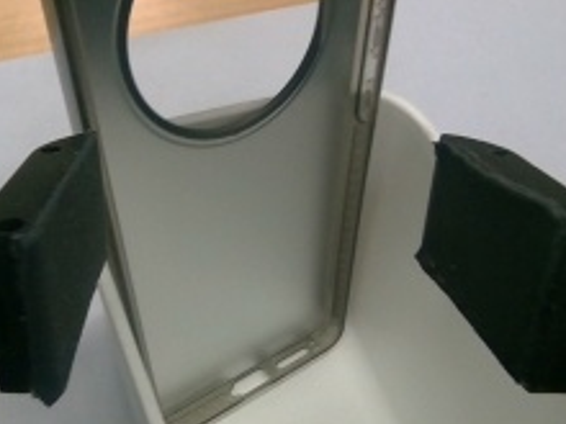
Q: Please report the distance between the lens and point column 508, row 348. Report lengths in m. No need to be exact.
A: Roughly 0.10 metres from the viewpoint.
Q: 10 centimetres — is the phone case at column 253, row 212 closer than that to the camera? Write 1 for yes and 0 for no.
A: 0
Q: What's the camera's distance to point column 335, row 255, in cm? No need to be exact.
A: Depth: 19 centimetres.
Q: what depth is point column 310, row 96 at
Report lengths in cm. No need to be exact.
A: The depth is 15 centimetres.
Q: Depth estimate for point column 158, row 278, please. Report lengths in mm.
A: 147 millimetres.
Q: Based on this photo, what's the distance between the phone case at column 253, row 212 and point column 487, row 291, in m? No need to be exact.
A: Estimated: 0.07 metres.
